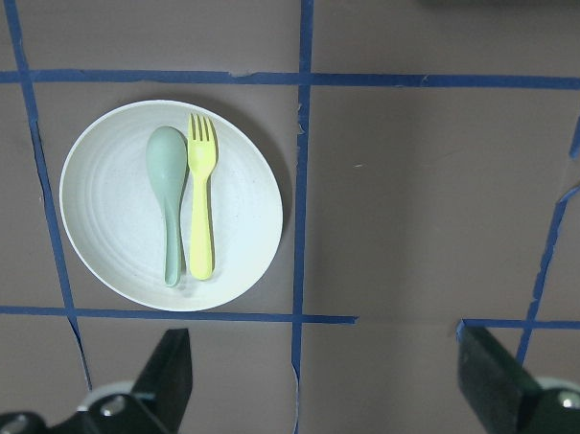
| end effector tip to the spoon at <169, 192> distance | 27.2 cm. |
| end effector tip to the plate at <111, 210> distance | 31.8 cm. |
| end effector tip to the fork at <199, 210> distance | 26.9 cm. |
